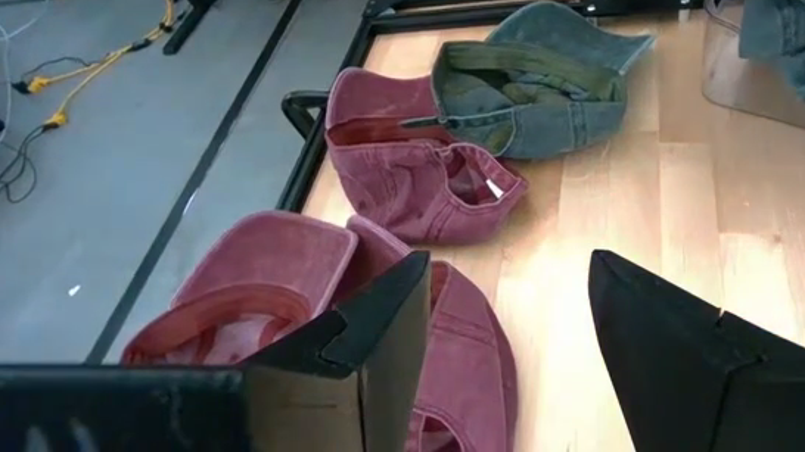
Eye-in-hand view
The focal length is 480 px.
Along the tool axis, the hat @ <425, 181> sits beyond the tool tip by 35.8 centimetres.
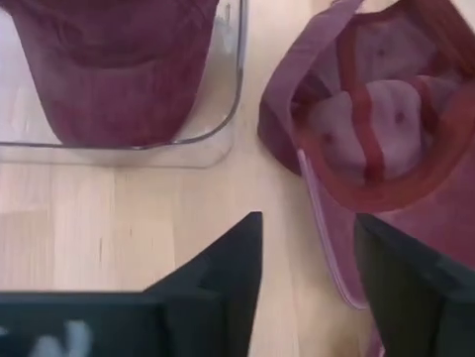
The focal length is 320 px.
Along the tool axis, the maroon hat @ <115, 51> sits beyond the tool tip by 12.2 centimetres.
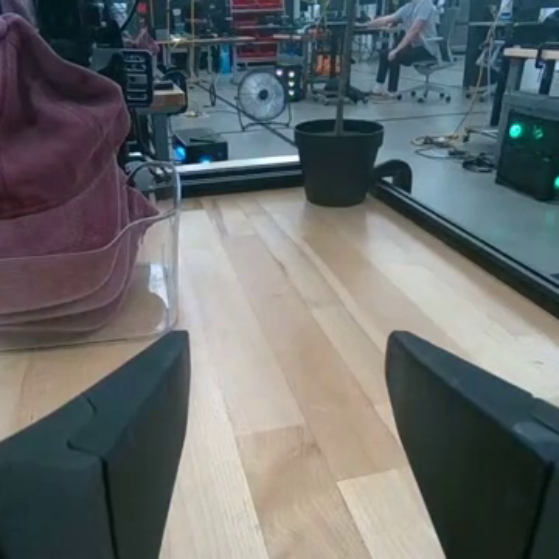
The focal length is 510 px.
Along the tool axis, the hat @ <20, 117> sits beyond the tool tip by 29.4 centimetres.
